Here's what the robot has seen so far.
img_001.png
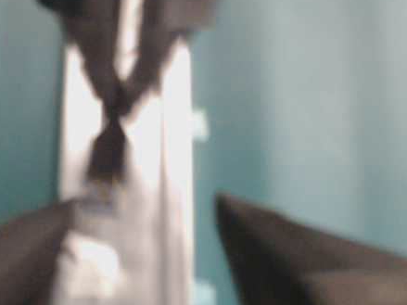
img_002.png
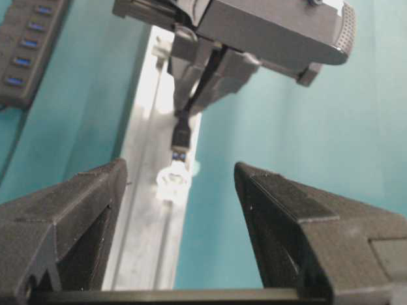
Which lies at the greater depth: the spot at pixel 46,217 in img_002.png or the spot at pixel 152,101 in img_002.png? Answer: The spot at pixel 152,101 in img_002.png is further away.
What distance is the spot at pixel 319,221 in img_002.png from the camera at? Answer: The depth is 8.5 centimeters.
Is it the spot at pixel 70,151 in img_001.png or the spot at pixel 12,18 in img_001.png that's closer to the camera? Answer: Should be the spot at pixel 70,151 in img_001.png.
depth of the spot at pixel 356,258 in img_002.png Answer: Around 7.4 centimeters.
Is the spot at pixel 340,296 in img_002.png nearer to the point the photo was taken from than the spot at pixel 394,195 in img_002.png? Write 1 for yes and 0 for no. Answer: 1
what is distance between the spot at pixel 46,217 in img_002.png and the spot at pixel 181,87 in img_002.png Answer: It comes to 19.3 centimeters.
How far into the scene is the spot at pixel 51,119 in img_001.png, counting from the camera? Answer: Approximately 30.6 centimeters.
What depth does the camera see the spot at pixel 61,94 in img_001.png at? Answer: Close to 31.2 centimeters.
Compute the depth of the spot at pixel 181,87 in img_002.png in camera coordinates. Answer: Around 27.1 centimeters.
